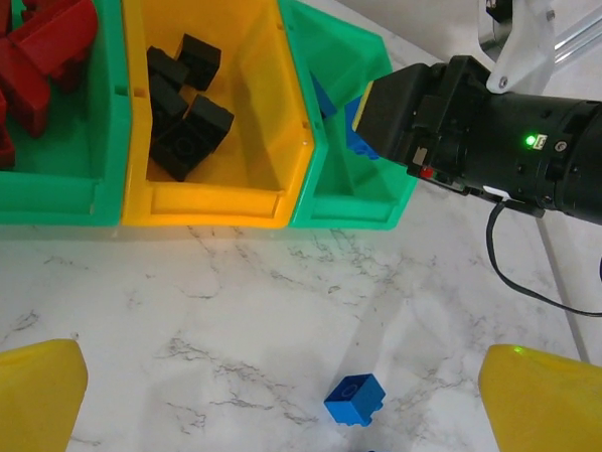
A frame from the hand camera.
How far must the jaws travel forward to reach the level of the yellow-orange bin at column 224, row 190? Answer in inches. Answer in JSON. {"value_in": 6.8}
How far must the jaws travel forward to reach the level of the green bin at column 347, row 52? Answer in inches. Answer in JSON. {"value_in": 13.7}
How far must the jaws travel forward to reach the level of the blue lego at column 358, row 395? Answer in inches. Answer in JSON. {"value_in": 4.8}
